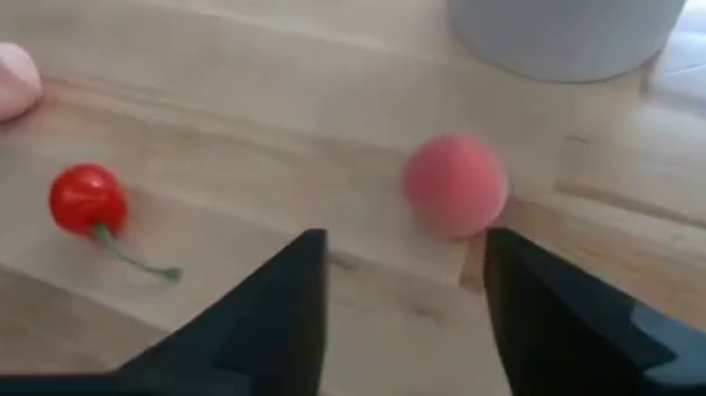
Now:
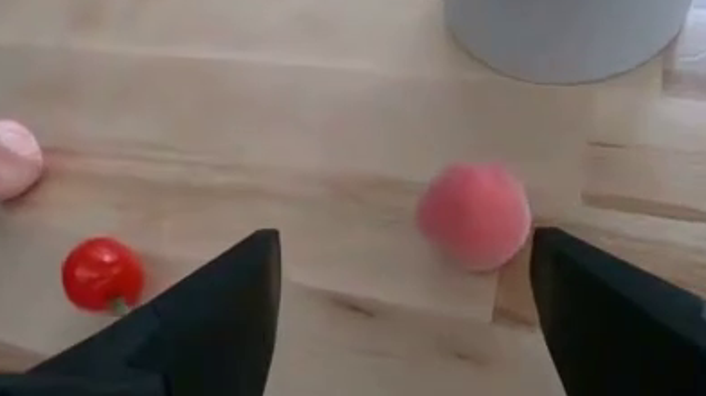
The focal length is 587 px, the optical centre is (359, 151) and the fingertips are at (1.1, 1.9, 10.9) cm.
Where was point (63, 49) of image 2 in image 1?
out of view
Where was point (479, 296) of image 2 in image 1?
[450, 260]
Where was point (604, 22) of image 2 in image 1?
[596, 25]
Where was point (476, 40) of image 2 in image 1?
[476, 30]
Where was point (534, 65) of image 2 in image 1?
[526, 59]
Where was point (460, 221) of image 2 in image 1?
[440, 192]
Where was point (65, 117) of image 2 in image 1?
[64, 52]
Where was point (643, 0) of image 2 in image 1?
[634, 10]
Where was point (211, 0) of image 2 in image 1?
out of view
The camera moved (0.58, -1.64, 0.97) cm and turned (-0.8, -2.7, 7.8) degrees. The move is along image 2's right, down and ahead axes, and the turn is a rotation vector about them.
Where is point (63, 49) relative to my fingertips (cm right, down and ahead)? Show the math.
Match in image 1: out of view, so can't triangulate
Depth by eye ≈ 29.1 cm
Right of the camera = (x − centre x) × depth / focal length = (63 − 359) × 29.1 / 587 = -14.7 cm
Down from the camera = (y − centre y) × depth / focal length = (49 − 151) × 29.1 / 587 = -5.1 cm
Offset = (right, down, depth) − fingertips = (-14.7, -5.1, 29.1) − (1.1, 1.9, 10.9) = (-15.8, -7.0, 18.2) cm
Between the fingers? no
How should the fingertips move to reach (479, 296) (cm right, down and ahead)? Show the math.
Match in image 1: (450, 260)
Lens distortion: small
Corrected for the turn = (450, 260) rotated by (0.8, 2.7, -7.8) degrees = (492, 237)
Shift in y = 237 − 296 = -59 px
Pixels from centre = 237 − 151 = 86 px
Depth = (focal length × move down − pixels from centre × move ahead) / shift = (587 × (-1.64) − 86 × 0.97) / (-59) = (-962.68 − 83.42) / (-59) = -1046.1 / (-59) = 17.7 cm
Right of the camera = (x − centre x) × depth / focal length = (479 − 359) × 17.7 / 587 = 3.6 cm
Down from the camera = (y − centre y) × depth / focal length = (296 − 151) × 17.7 / 587 = 4.4 cm
Offset = (right, down, depth) − fingertips = (3.6, 4.4, 17.7) − (1.1, 1.9, 10.9) = (2.5, 2.5, 6.8) cm
Between the fingers? no
